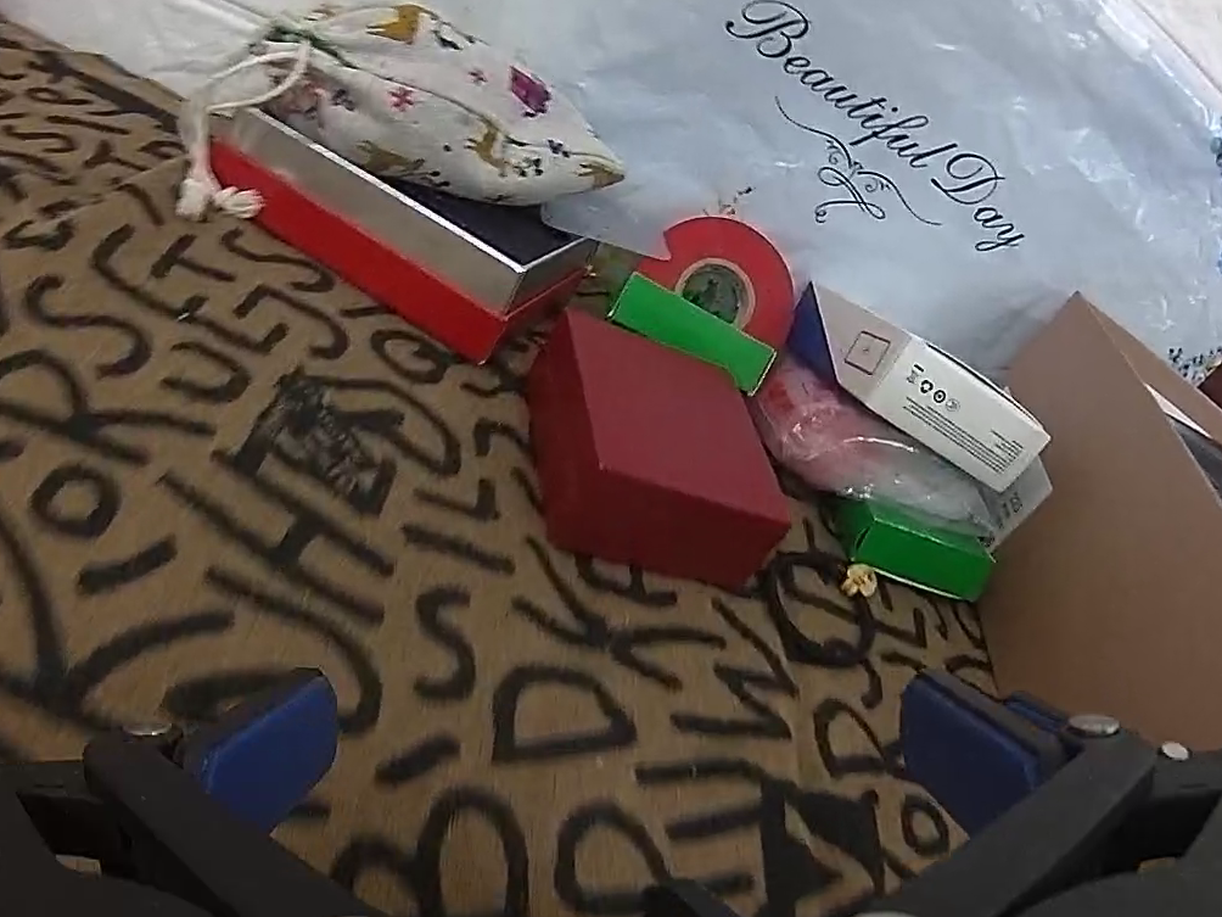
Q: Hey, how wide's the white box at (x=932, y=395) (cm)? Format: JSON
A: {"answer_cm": 3.3}
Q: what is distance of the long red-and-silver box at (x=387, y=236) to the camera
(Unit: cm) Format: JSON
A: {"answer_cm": 29.8}
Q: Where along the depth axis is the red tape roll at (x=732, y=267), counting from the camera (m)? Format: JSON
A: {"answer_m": 0.389}
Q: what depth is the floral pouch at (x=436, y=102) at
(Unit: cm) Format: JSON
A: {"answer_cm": 29.5}
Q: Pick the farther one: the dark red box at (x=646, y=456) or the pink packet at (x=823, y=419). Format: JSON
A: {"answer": "pink packet"}
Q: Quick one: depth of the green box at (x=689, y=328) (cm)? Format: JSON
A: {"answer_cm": 32.8}
